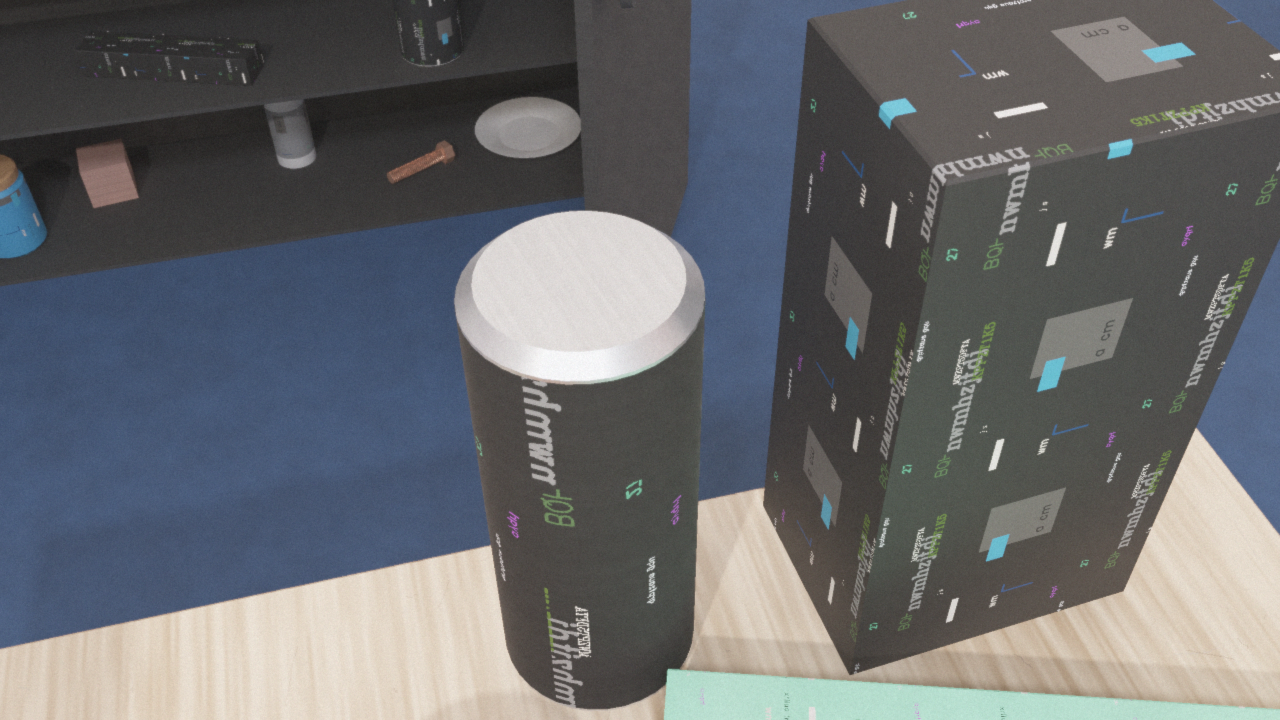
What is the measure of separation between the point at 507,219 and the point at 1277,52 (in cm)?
136.8

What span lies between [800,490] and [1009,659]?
0.246ft

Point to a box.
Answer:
(1007, 299)

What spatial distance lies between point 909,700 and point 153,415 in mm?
1197

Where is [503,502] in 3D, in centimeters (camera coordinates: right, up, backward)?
(-3.1, -3.2, -28.9)

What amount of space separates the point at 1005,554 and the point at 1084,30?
136 mm

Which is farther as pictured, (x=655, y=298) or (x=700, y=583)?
(x=700, y=583)

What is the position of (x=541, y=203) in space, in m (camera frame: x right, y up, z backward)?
(-0.125, 0.199, -1.614)

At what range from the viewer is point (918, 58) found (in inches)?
10.28

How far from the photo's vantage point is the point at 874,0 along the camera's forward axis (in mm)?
1971

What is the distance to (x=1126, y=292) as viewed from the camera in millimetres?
271

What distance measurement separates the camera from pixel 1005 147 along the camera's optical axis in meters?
0.239

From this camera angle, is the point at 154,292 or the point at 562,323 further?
the point at 154,292

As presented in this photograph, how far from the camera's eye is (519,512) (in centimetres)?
28.6

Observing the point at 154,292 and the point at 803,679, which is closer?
the point at 803,679

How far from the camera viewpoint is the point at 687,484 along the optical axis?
29.3cm

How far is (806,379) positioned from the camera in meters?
0.327

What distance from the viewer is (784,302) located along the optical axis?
0.330m
